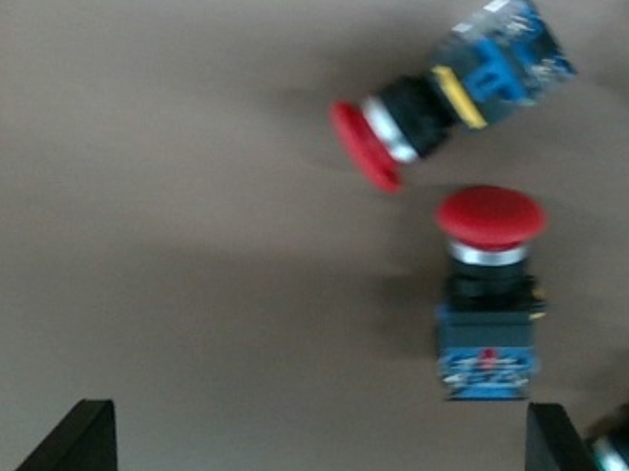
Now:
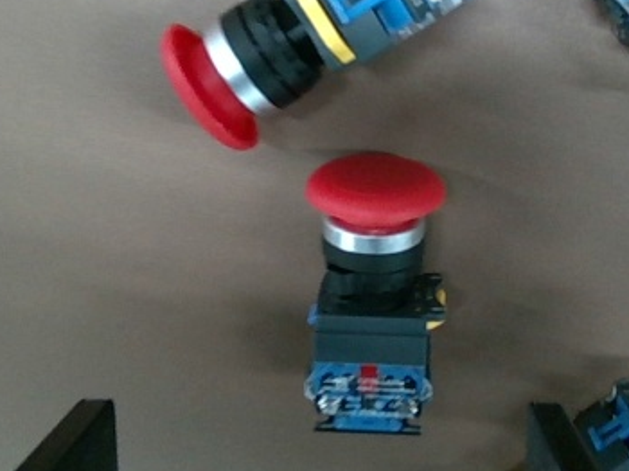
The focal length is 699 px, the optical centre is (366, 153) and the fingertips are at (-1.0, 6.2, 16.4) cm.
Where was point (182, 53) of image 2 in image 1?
[349, 122]
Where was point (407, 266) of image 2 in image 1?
[516, 274]
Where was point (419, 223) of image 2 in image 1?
[526, 242]
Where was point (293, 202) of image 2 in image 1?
[420, 225]
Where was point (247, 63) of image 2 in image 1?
[399, 129]
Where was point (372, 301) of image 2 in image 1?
[490, 300]
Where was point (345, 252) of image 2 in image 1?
[469, 264]
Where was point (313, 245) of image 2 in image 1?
[438, 252]
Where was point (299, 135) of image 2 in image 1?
[428, 173]
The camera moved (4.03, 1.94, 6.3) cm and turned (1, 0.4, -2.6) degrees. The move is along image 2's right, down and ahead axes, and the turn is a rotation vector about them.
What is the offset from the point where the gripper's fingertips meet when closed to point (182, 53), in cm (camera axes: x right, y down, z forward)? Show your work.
In image 1: (349, 122)
Lens distortion: small
With the camera's turn undone = (349, 122) rotated by (-1, -0.4, 2.6) degrees = (345, 133)
Disparity in x = 345 - 182 = 163 px
Pixels from centre = 345 - 366 = -21 px
Depth = (focal length × move right - pixels from centre × move ahead) / disparity = (699 × 4.03 - (-21) × 6.3) / 163 = (2816.97 - (-132.3)) / 163 = 2949.27 / 163 = 18.1 cm
Right of the camera = (x - centre x) × depth / focal length = (182 - 366) × 18.1 / 699 = -4.8 cm
Down from the camera = (y - centre y) × depth / focal length = (53 - 153) × 18.1 / 699 = -2.6 cm
Offset = (right, down, depth) - fingertips = (-4.8, -2.6, 18.1) - (-1.0, 6.2, 16.4) = (-3.8, -8.8, 1.7) cm
Between the fingers? no
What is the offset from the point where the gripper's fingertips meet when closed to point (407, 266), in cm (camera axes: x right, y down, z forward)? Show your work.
In image 1: (516, 274)
Lens distortion: small
With the camera's turn undone = (516, 274) rotated by (-1, -0.4, 2.6) degrees = (505, 293)
Disparity in x = 505 - 407 = 98 px
Pixels from centre = 505 - 366 = 139 px
Depth = (focal length × move right - pixels from centre × move ahead) / disparity = (699 × 4.03 - 139 × 6.3) / 98 = (2816.97 - 875.7) / 98 = 1941.27 / 98 = 19.8 cm
Right of the camera = (x - centre x) × depth / focal length = (407 - 366) × 19.8 / 699 = 1.2 cm
Down from the camera = (y - centre y) × depth / focal length = (266 - 153) × 19.8 / 699 = 3.2 cm
Offset = (right, down, depth) - fingertips = (1.2, 3.2, 19.8) - (-1.0, 6.2, 16.4) = (2.2, -3.0, 3.4) cm
Between the fingers? no
